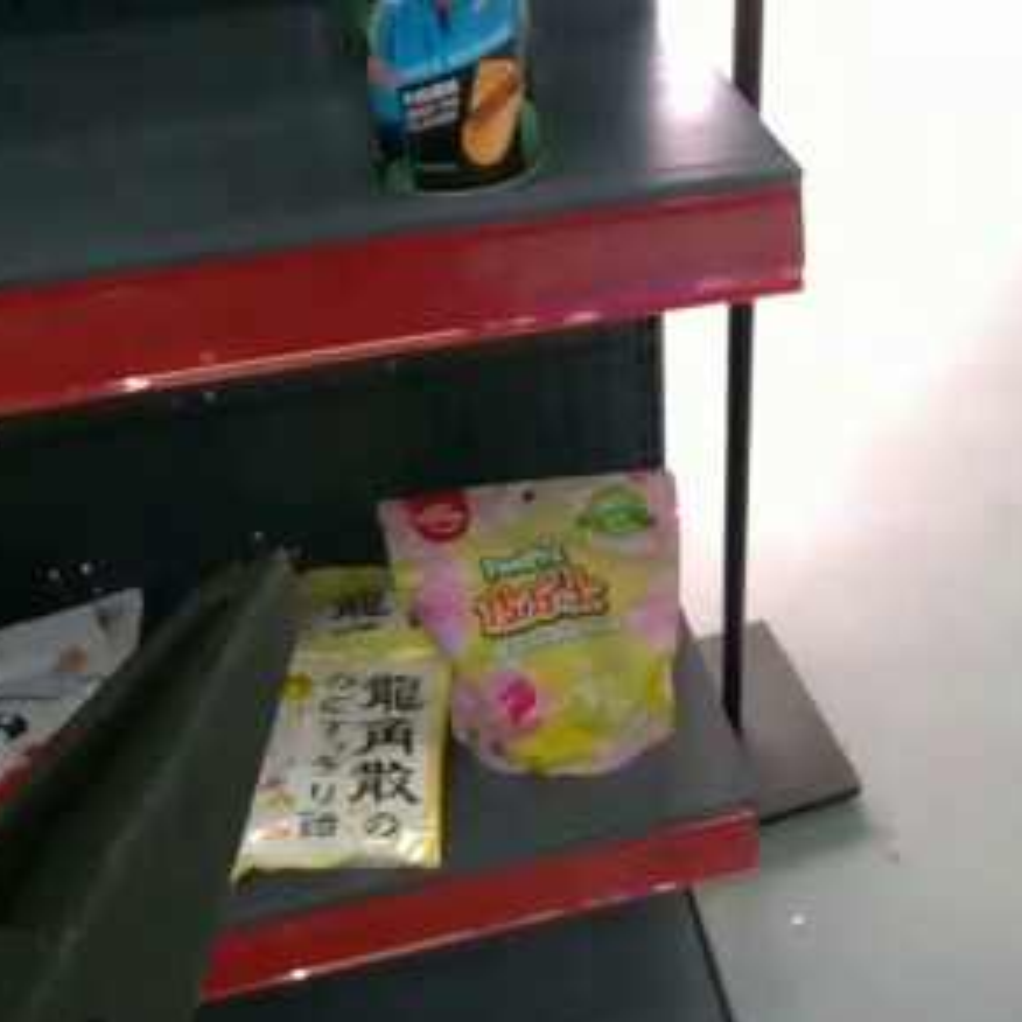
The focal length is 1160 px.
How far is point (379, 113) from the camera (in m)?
0.416
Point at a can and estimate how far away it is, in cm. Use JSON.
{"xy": [449, 159], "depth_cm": 41.7}
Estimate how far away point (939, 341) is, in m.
2.128
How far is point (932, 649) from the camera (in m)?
1.620
